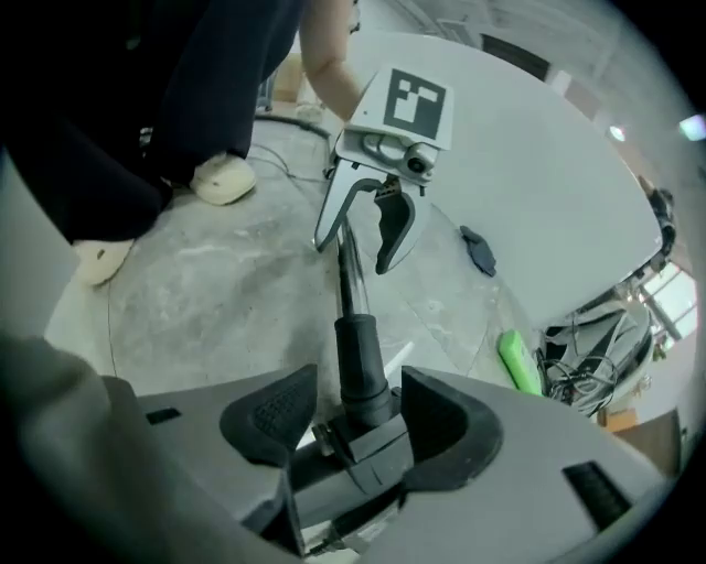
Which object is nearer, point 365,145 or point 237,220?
point 365,145

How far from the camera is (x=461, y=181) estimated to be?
461 millimetres

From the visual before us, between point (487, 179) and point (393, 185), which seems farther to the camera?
point (487, 179)

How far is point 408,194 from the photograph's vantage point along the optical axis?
0.532ft

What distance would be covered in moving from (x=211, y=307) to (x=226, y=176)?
25.2 centimetres

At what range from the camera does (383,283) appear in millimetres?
278

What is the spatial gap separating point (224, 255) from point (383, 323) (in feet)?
0.826

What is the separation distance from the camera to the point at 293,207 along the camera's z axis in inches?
11.70

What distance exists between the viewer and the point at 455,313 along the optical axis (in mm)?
304

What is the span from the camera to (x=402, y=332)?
241mm

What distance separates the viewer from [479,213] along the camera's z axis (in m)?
0.466

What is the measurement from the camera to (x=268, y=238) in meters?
0.242

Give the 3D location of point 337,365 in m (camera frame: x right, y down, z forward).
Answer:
(-0.021, 0.099, 0.186)

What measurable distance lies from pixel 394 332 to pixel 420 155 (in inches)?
8.59

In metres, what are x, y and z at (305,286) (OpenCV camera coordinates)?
(-0.068, 0.007, 0.223)

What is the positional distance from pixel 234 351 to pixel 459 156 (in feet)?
2.438

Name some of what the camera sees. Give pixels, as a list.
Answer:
- black collar (357, 358)

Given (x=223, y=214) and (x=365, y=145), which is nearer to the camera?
(x=365, y=145)
